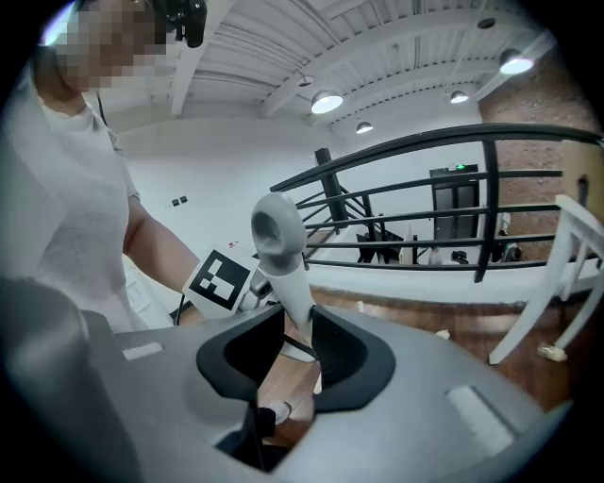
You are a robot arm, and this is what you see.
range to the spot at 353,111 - 413 centimetres
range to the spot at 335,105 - 180 centimetres
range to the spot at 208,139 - 185 centimetres
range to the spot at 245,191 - 241 centimetres
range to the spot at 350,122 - 446 centimetres
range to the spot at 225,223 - 214 centimetres
